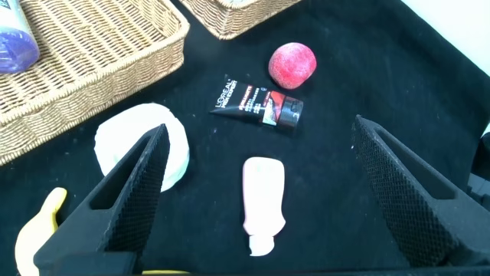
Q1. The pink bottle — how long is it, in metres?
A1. 0.114

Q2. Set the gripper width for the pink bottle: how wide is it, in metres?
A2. 0.047

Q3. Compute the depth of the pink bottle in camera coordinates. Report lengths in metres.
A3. 0.296

